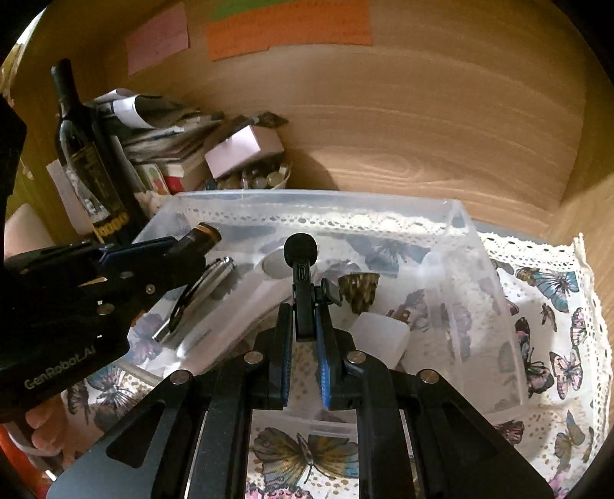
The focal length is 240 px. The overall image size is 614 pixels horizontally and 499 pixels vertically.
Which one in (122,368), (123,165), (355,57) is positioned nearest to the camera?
(122,368)

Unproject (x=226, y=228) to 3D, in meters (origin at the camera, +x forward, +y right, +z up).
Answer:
(0.261, -0.084, 0.029)

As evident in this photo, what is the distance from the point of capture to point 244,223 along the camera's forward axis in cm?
26.0

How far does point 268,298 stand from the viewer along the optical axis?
0.16m

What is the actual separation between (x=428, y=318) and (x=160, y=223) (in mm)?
242

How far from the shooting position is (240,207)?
24.6 cm

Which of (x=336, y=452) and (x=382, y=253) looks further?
(x=382, y=253)

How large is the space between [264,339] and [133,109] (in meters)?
0.26

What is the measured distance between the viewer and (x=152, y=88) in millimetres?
259

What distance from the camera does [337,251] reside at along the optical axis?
0.758 feet

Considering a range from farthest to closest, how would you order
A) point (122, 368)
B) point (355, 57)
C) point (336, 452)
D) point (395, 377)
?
1. point (355, 57)
2. point (122, 368)
3. point (336, 452)
4. point (395, 377)

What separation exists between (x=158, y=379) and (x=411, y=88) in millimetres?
371

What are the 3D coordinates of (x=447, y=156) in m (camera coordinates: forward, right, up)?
(0.233, 0.180, 0.121)

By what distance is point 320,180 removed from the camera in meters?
0.32

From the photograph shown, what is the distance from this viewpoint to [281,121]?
0.884ft

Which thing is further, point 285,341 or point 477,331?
point 477,331

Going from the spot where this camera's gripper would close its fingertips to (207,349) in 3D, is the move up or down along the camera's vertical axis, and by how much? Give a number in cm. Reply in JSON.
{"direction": "down", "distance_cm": 2.8}

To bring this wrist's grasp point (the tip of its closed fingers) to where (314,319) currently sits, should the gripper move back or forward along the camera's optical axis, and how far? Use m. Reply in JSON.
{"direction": "back", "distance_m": 0.019}

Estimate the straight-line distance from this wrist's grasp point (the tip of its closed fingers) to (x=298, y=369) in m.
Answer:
0.05

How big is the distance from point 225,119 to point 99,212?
20.9cm

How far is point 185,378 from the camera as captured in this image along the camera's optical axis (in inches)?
2.53

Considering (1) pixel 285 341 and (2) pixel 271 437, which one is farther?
(2) pixel 271 437

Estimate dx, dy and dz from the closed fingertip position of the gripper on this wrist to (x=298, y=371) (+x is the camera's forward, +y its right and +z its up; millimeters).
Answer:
(23, -3, -46)

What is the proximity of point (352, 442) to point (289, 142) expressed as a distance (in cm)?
32.3

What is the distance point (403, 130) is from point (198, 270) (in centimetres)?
26.0

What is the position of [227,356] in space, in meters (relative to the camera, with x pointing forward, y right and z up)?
(0.147, -0.050, -0.070)

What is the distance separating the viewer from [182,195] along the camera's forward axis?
199 mm
